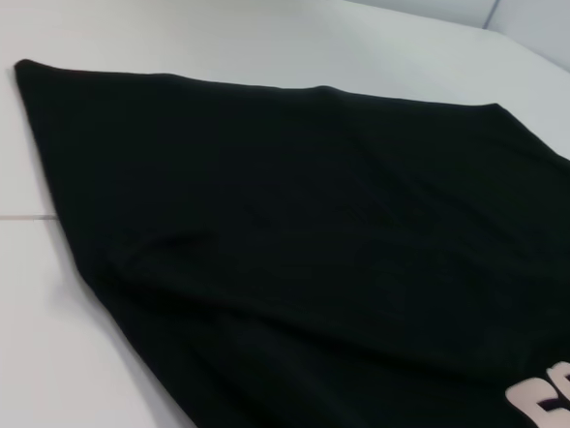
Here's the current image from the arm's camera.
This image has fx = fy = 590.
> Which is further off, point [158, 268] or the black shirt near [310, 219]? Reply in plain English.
The black shirt near [310, 219] is deeper.
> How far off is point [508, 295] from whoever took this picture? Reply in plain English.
It's about 38 cm away.
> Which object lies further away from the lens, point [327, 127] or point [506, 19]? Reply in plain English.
It would be point [506, 19].
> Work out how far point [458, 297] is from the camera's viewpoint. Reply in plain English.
It's about 36 cm away.
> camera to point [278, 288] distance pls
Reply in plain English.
It's roughly 31 cm from the lens.
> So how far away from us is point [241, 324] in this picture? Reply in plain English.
Looks like 28 cm.
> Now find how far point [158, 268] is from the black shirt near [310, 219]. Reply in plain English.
Approximately 12 cm.
